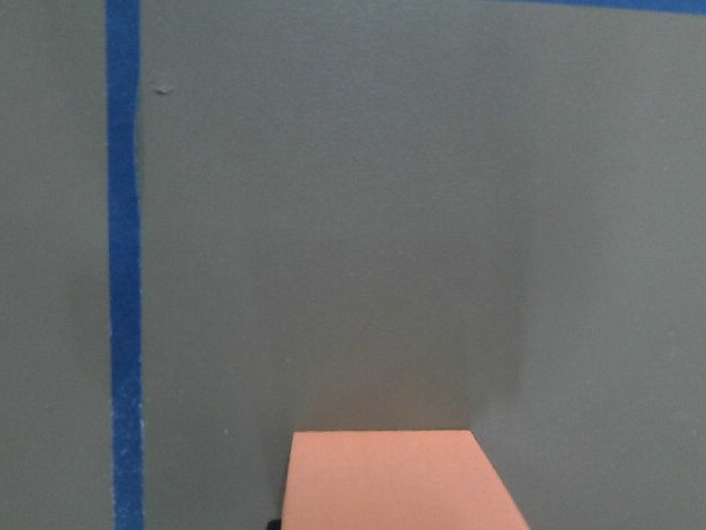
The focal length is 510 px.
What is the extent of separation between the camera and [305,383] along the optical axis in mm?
175

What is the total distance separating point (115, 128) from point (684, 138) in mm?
185

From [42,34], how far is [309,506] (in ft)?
0.513

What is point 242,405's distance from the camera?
17.4cm

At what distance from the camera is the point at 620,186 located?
0.172 meters

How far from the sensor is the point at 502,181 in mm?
169

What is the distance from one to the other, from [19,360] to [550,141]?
188mm

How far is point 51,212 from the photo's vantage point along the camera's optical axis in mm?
161

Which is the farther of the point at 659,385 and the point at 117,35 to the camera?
the point at 659,385

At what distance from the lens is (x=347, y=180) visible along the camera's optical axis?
166mm

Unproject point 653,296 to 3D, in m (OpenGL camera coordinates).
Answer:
(0.104, -0.011, -0.179)

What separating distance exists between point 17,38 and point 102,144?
0.039 m

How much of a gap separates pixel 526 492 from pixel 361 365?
0.078m

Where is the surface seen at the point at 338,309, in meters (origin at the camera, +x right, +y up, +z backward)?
(-0.005, -0.015, -0.172)

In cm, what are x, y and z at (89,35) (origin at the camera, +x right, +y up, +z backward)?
(-8.0, 6.9, -15.5)

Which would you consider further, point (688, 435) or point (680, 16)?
point (688, 435)

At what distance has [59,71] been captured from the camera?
15.5cm

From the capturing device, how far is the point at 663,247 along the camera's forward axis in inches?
6.95

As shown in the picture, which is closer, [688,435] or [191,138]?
[191,138]

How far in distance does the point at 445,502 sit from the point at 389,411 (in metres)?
0.047

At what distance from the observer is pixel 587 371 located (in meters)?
0.181
